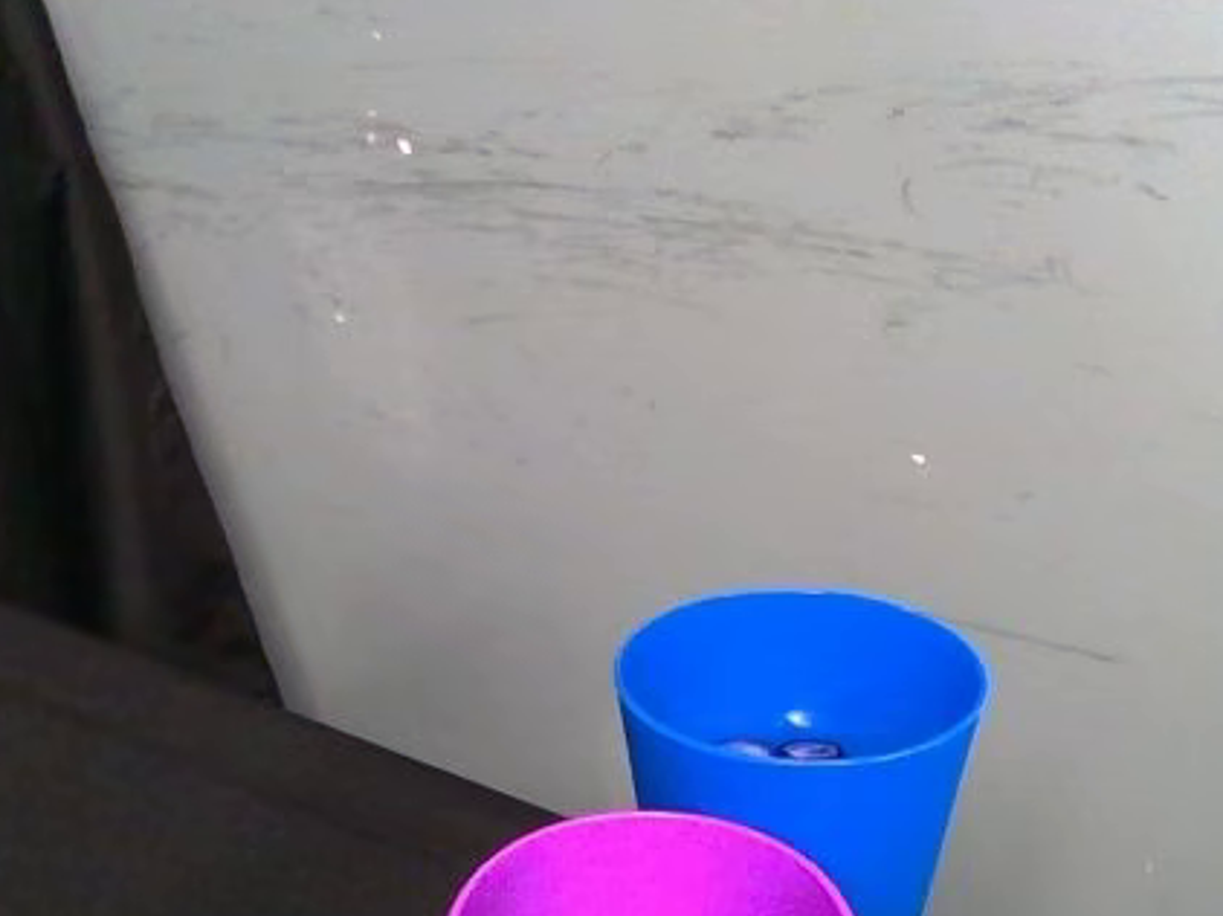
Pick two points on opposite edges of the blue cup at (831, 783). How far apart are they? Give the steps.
Real size ≈ 6.1 cm
Edge pixels: (625, 724), (948, 817)
Size in the image = √((948 - 625)² + (817 - 724)²) = 336 px
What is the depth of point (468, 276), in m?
0.693
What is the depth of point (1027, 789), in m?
0.635
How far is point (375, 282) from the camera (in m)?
0.741
